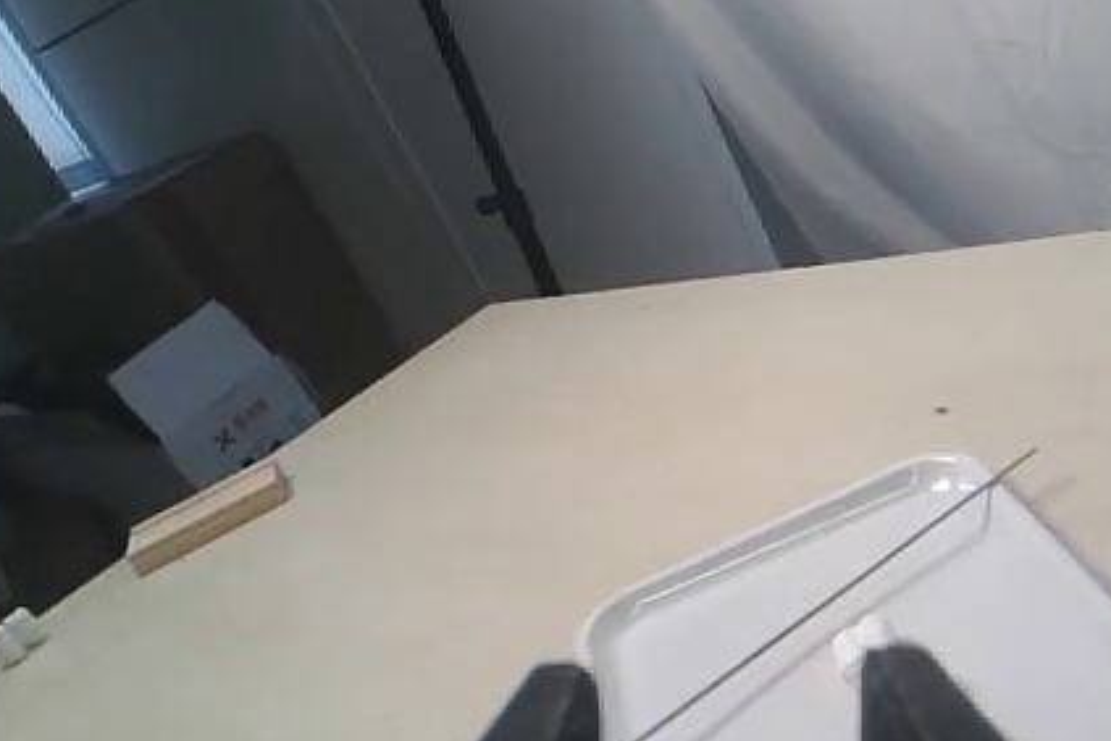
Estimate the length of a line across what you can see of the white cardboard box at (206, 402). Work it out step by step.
Real size ≈ 19.6 cm
Endpoints: (159, 438), (272, 353)
Apparent size = √((272 - 159)² + (438 - 353)²) = 141 px
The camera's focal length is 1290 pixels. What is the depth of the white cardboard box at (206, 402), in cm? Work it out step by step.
Depth = focal length × real size / apparent size = 1290 × 19.6 / 141 = 179.3 cm
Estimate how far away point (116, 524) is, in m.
1.978
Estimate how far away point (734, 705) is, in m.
0.487
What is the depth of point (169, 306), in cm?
199.9
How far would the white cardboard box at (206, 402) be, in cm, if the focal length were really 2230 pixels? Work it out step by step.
Depth = focal length × real size / apparent size = 2230 × 19.6 / 141 = 310.0 cm
